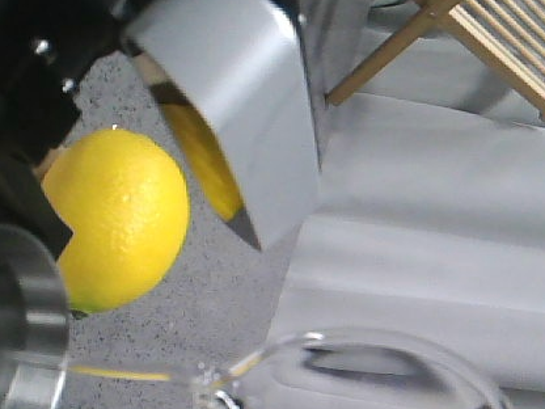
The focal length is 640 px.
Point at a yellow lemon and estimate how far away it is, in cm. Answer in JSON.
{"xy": [115, 186], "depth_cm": 27.3}
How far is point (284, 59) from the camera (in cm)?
11.1
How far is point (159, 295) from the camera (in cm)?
45.0
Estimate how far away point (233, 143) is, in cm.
11.4
